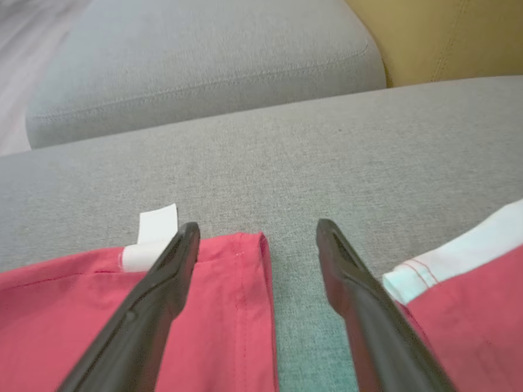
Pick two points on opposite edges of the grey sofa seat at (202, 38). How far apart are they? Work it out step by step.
Actual span ~ 48.6 cm
Edges: (49, 65), (353, 12)
Span in pixels = sqrt((353 - 49)**2 + (65 - 12)**2) = 309 px
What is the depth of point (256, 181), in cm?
20.2
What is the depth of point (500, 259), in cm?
11.5
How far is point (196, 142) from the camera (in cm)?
25.0
